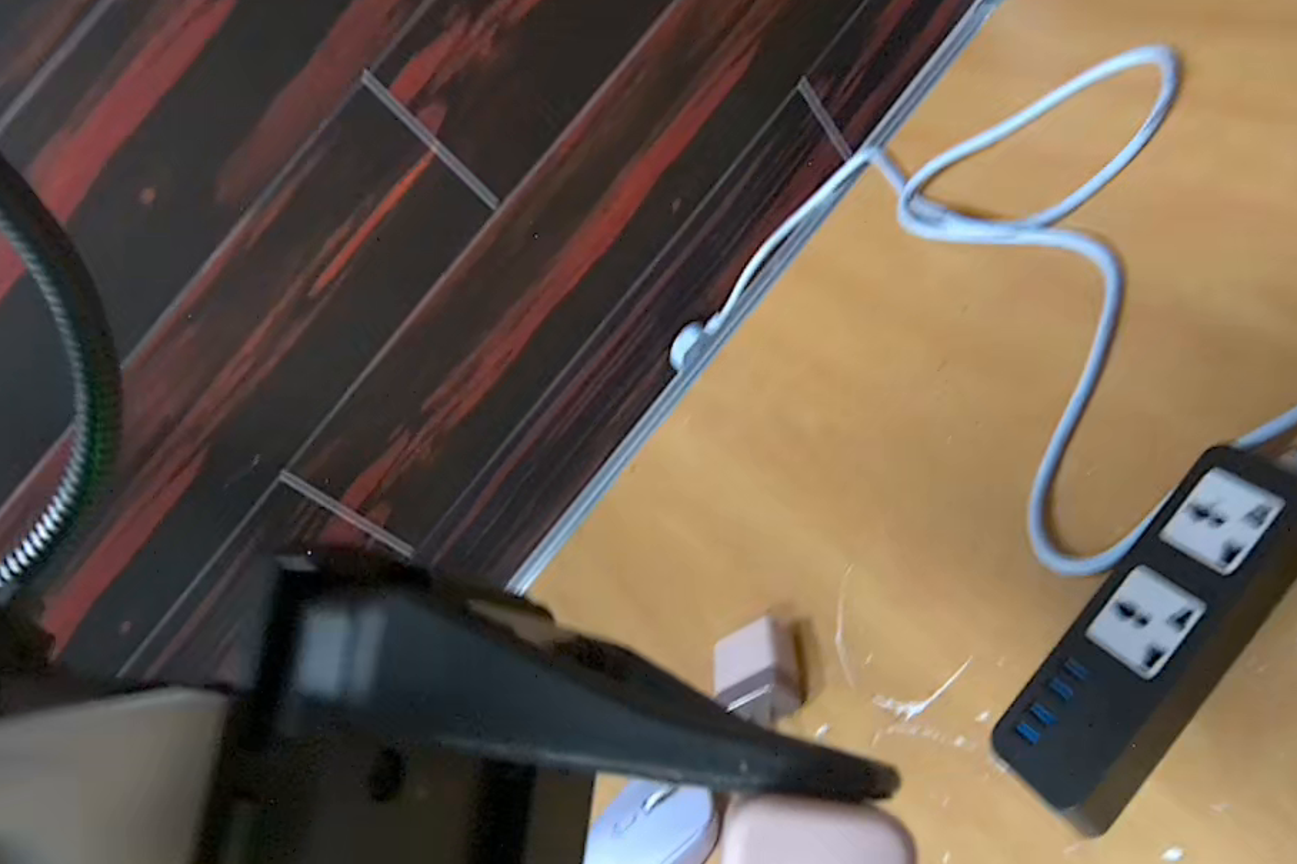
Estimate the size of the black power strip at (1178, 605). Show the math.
Actual span ≈ 15.5 cm
Opposite edges: (1039, 793), (1283, 465)
Span in the image = √((1283 - 1039)² + (793 - 465)²) = 409 px
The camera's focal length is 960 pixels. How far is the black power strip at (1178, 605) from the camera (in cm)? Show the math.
Depth = focal length · actual span / span in the image = 960 · 15.5 / 409 = 36.4 cm
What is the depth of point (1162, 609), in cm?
38.3
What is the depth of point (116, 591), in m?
0.630
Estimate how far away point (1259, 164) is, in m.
0.502
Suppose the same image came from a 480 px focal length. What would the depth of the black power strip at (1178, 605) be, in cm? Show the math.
Depth = focal length · actual span / span in the image = 480 · 15.5 / 409 = 18.2 cm
